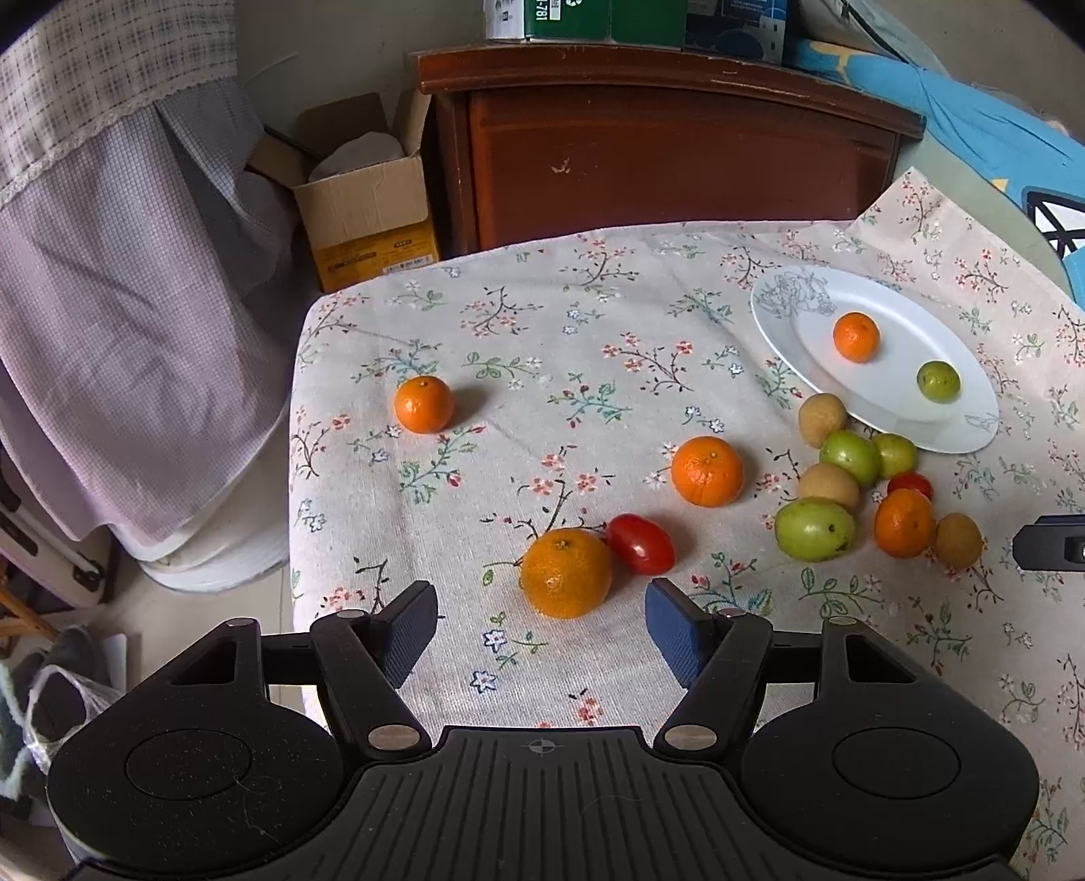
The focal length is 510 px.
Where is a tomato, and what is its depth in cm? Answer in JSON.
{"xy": [641, 541], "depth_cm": 19.4}
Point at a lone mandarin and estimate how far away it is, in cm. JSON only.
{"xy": [424, 404], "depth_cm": 24.1}
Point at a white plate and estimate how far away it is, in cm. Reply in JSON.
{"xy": [799, 312], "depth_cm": 32.2}
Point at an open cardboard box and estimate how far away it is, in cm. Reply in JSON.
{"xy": [365, 203], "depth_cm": 41.3}
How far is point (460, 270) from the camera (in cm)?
35.1
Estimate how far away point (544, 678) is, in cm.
17.3
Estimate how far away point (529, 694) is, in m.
0.169
